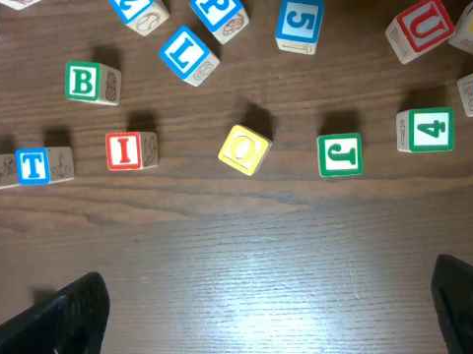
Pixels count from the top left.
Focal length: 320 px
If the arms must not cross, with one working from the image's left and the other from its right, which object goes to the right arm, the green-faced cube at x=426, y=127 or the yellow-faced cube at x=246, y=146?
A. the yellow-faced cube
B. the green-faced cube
B.
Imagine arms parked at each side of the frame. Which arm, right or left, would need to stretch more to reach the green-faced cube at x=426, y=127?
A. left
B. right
A.
